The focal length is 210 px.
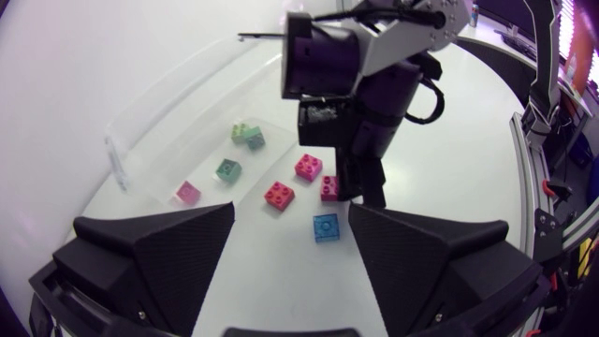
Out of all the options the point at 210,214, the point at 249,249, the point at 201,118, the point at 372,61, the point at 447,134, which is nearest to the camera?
the point at 210,214

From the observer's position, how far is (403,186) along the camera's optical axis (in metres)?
0.288

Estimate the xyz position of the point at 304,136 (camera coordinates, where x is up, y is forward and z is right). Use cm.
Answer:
(1.5, 19.8, 1.3)

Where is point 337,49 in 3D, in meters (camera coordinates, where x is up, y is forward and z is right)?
(0.074, 0.136, 0.033)

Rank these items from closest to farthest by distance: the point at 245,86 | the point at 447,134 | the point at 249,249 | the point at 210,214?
the point at 210,214 → the point at 245,86 → the point at 249,249 → the point at 447,134

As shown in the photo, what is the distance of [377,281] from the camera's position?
7.0 cm

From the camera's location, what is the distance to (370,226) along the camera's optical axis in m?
0.081

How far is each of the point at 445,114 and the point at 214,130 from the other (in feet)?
1.457

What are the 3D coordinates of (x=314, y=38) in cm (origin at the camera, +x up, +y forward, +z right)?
(8.0, 13.3, 1.7)

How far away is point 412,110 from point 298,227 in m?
0.330

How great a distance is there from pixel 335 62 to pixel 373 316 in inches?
10.70

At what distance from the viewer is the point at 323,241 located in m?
0.261

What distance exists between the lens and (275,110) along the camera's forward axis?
17.82 inches

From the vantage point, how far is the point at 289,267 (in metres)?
0.246

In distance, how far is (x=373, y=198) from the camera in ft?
0.611

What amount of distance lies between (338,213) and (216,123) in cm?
19.8

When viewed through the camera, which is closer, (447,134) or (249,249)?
(249,249)

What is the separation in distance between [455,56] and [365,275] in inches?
30.39

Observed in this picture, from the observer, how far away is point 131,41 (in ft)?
1.251

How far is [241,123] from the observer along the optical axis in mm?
248

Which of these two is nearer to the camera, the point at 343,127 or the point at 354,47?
the point at 354,47

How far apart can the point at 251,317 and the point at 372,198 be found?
0.209 meters
